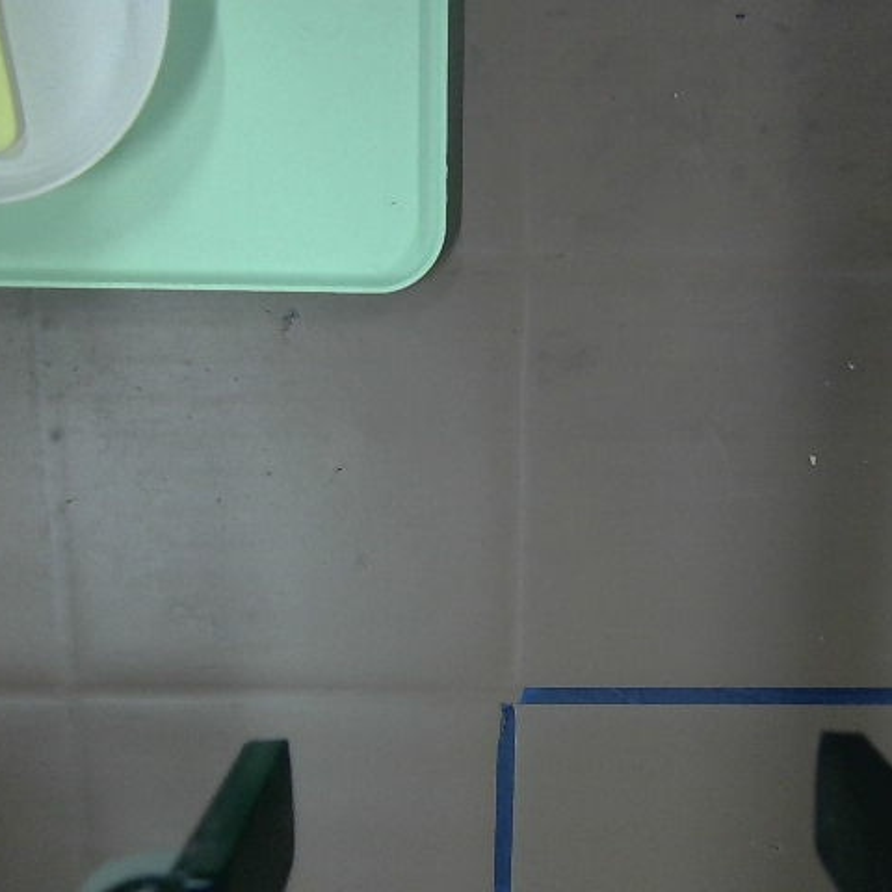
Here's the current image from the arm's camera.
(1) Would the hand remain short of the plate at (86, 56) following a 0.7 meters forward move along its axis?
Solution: no
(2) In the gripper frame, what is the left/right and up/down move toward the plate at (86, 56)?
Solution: Move the gripper 207 millimeters left and 217 millimeters up.
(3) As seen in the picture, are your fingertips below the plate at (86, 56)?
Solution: Yes.
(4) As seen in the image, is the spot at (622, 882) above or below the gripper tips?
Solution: In the image, the spot at (622, 882) is below the gripper tips.
